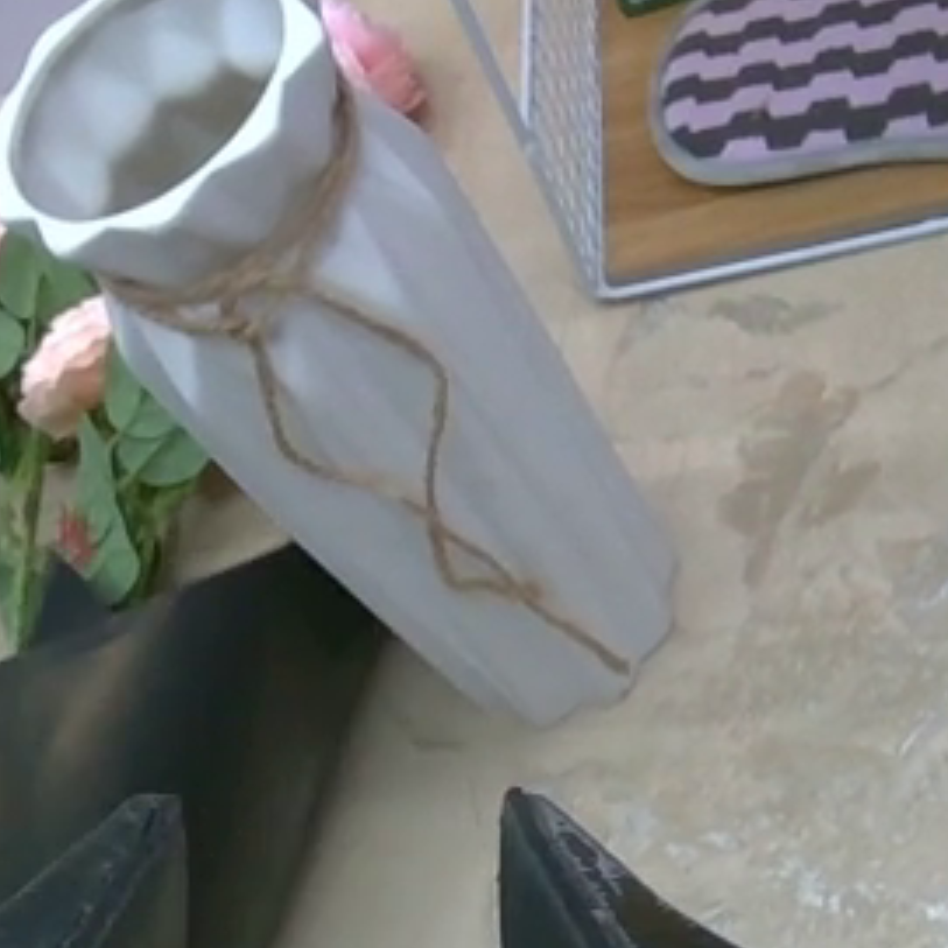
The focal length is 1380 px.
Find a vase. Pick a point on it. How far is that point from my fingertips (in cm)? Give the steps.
Where the fingertips would meet: pixel (336, 820), depth ≈ 14.9 cm
Vase: pixel (316, 302), depth ≈ 25.7 cm
Ahead = object depth - fingertip depth = 25.7 - 14.9 = 10.8 cm
Right of the fingertips ≈ -0.5 cm
Down from the fingertips ≈ -8.4 cm
Distance = √(ahead² + right² + down²) = √(10.8² + (-0.5)² + (-8.4)²) = 13.7 cm
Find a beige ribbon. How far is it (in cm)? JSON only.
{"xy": [232, 302], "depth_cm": 25.4}
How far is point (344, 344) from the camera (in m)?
0.26
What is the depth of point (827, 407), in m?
0.43
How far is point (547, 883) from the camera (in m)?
0.11
